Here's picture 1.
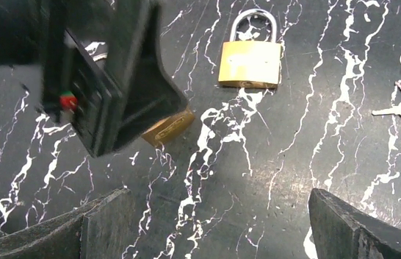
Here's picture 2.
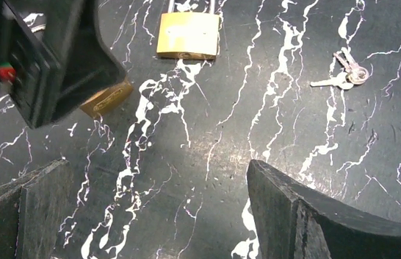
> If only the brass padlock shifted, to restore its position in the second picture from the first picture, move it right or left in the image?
left
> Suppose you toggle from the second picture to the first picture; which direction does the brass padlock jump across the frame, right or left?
right
